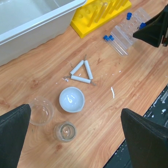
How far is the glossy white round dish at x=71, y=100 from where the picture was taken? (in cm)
40.2 cm
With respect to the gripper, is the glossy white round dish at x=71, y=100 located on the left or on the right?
left
